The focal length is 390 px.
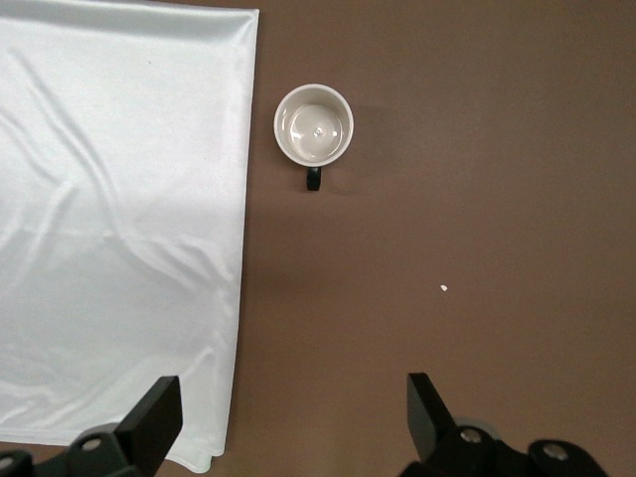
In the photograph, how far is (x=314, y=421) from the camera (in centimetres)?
61.8

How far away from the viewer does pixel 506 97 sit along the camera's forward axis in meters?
0.516

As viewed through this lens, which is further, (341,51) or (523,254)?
(523,254)

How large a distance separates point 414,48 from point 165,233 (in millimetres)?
438

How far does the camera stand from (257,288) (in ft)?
1.908

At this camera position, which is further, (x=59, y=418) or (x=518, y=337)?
(x=59, y=418)

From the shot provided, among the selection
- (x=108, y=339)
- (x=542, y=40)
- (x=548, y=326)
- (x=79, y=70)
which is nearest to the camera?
(x=542, y=40)

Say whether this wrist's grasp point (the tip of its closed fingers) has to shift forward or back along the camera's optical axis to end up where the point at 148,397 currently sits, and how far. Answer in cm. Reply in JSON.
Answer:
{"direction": "back", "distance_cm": 3.4}

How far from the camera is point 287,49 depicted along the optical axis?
0.519 m

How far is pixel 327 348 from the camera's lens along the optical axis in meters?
0.593

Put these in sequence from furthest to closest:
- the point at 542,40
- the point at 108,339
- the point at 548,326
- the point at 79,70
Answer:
the point at 108,339 > the point at 548,326 > the point at 79,70 > the point at 542,40

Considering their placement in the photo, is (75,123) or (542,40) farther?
(75,123)

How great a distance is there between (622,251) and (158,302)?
0.689m

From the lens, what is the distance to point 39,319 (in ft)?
1.988

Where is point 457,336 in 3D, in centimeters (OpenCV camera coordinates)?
(20.8, 14.6, 58.0)

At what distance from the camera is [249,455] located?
0.635 meters

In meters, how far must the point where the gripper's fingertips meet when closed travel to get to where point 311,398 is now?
0.487

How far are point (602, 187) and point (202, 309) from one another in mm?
606

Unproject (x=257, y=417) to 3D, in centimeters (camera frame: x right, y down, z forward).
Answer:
(-10.1, 28.9, 62.1)

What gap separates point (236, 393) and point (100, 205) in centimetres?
35.7

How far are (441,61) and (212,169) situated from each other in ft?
1.145

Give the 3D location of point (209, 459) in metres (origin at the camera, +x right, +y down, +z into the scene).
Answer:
(-0.184, 0.364, 0.631)

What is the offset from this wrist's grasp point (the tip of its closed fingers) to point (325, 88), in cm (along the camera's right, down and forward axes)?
(1.7, -23.4, 27.8)

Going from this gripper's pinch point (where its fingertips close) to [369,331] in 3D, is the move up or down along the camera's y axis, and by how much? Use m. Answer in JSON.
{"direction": "down", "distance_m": 0.079}

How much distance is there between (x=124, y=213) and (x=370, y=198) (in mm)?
363

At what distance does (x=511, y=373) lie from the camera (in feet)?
1.924

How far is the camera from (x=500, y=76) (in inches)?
20.13
